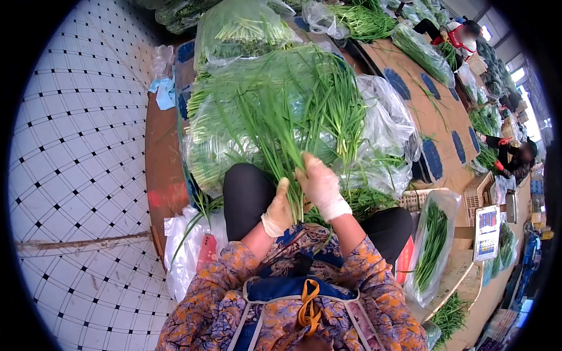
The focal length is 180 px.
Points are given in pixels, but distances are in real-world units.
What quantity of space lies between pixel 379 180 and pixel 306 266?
474mm

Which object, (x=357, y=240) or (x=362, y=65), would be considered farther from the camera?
(x=362, y=65)

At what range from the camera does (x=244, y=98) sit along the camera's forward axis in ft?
1.624

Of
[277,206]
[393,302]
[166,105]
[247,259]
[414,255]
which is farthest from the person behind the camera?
[166,105]

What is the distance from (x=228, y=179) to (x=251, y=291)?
280mm

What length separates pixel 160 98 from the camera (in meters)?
0.834

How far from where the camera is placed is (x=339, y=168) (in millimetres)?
574

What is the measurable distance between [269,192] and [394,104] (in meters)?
0.687

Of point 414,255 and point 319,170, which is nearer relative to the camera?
point 319,170

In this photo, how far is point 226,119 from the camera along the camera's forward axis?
1.597 ft

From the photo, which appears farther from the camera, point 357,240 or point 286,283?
point 357,240

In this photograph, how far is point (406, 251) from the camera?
1.822 ft

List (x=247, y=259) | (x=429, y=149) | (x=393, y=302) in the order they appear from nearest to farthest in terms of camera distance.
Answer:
1. (x=393, y=302)
2. (x=247, y=259)
3. (x=429, y=149)

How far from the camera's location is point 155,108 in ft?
2.802

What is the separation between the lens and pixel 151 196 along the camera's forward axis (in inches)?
30.59

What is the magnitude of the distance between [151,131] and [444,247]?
1.564m

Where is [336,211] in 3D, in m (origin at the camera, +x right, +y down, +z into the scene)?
(0.100, 0.048, 0.333)

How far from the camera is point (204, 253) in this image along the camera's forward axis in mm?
593

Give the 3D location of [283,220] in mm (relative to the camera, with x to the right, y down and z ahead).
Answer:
(-1, 79, 413)

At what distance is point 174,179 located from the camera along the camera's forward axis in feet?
2.772

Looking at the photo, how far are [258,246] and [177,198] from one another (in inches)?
26.19

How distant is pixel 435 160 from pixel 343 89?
2.350 ft

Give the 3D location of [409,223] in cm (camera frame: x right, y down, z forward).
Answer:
(38.3, 11.6, 44.5)
